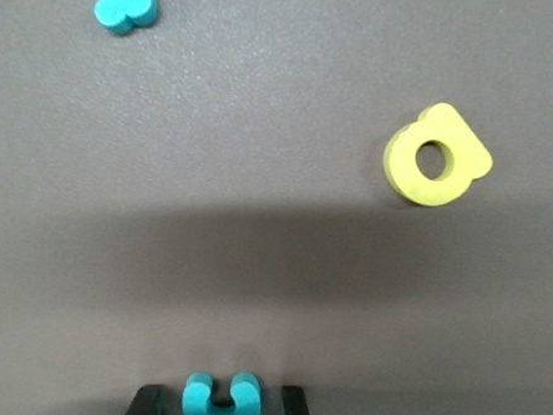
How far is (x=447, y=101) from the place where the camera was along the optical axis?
0.14m

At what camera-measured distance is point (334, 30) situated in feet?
0.46

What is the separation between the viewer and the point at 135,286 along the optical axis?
14.6 centimetres

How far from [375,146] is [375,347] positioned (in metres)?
0.06

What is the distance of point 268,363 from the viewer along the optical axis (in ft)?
0.49

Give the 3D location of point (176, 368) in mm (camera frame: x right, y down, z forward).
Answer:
(-32, 51, 149)

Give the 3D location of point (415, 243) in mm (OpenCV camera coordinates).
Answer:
(42, 11, 147)

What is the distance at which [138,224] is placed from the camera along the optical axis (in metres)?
0.14

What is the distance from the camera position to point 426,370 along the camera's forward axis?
0.498 ft

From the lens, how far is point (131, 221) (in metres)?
0.14

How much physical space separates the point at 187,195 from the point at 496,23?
10.0 cm

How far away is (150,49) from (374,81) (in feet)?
0.21

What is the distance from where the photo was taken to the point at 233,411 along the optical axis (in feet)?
0.48

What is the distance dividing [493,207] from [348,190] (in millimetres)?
44

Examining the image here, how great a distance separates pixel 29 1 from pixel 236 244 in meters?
0.09

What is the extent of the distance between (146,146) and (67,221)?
0.03 meters

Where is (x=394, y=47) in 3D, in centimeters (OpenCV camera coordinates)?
(3.3, -4.5, 14.0)

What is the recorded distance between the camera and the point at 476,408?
0.15 metres
